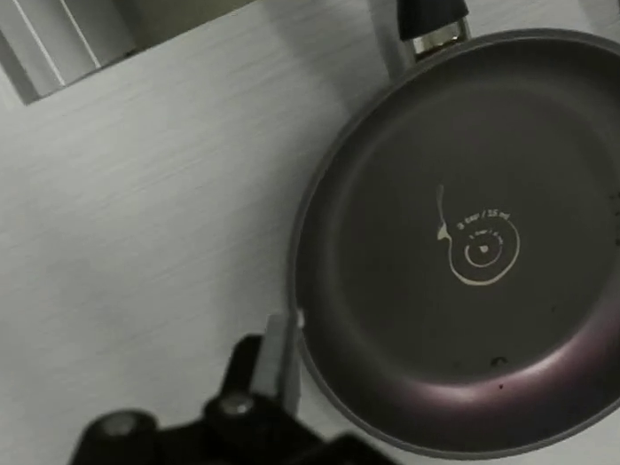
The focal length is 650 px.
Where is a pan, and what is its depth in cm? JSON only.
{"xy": [506, 240], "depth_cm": 50.4}
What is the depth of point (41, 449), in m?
0.515
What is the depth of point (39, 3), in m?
0.423
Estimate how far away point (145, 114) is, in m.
0.442
